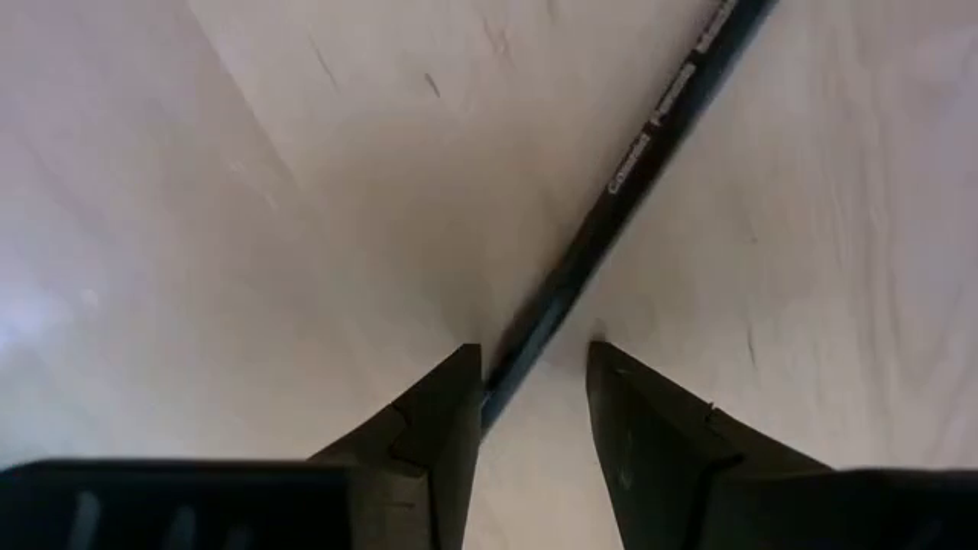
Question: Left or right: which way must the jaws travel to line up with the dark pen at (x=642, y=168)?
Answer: right

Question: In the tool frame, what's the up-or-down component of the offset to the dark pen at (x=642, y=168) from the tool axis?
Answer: 1.7 inches up

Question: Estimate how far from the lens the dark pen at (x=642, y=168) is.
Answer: 3.3 inches

